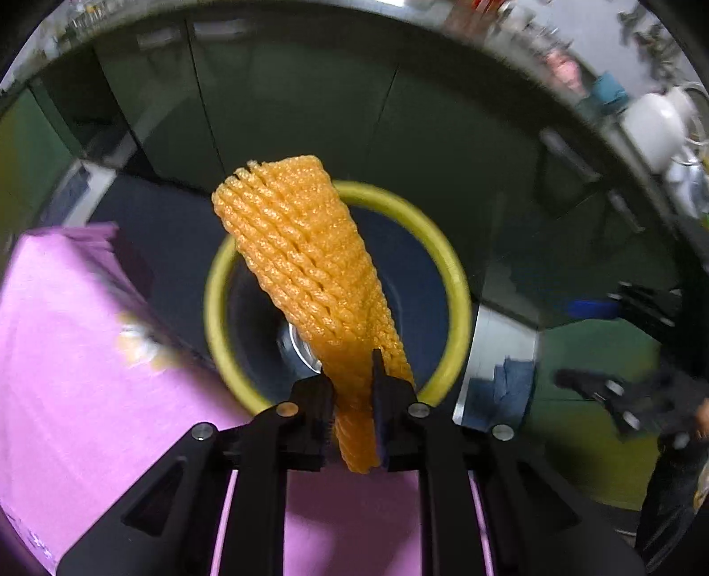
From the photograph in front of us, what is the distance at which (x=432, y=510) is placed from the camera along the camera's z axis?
40mm

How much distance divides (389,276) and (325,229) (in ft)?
0.794

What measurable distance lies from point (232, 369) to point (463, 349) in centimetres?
19.9

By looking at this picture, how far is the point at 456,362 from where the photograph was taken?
0.229 m

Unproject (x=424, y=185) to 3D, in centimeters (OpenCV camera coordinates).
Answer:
(14.8, -21.7, 53.9)

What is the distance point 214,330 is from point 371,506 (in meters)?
0.176

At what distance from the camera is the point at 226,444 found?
0.064 meters

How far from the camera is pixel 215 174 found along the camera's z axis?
741 millimetres

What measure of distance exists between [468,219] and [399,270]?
0.363 m

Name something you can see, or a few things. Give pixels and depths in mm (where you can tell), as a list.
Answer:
- bin (452,284): 255 mm
- orange foam net sleeve (305,262)
- pink cloth (77,377)

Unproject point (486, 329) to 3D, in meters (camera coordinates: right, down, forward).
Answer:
(0.517, 0.163, 0.979)

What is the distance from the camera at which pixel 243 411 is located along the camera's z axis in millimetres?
171

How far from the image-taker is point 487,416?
869mm

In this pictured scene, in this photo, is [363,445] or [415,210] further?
[415,210]

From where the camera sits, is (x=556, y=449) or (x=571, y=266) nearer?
(x=571, y=266)

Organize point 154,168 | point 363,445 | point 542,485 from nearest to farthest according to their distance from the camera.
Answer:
point 542,485 → point 363,445 → point 154,168

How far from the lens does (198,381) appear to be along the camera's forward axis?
158 millimetres

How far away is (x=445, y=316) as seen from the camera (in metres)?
0.267
